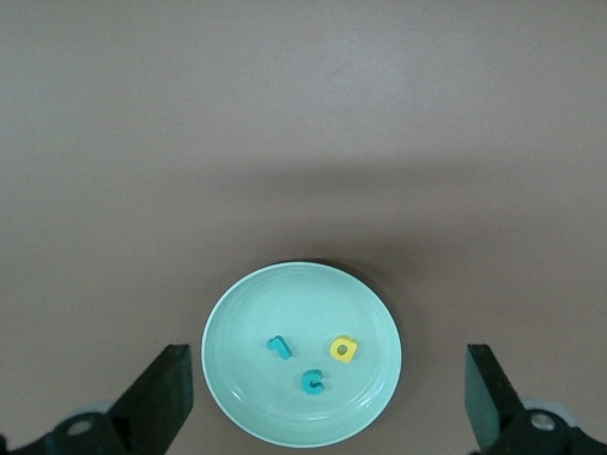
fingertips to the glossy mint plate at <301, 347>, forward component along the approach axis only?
Approx. 11.9 inches.

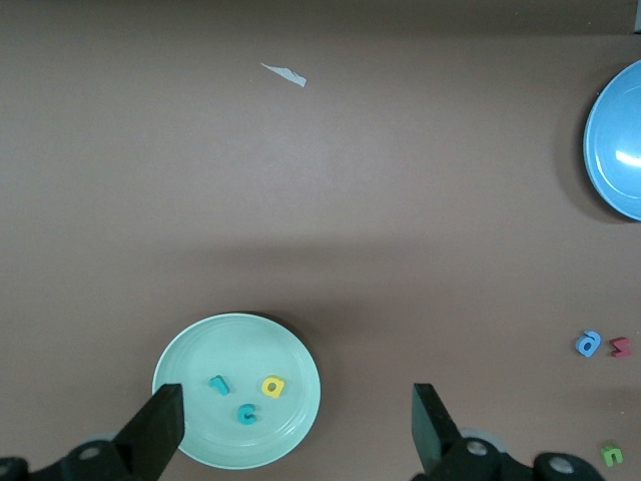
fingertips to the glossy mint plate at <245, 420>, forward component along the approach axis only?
Approx. 11.8 inches.

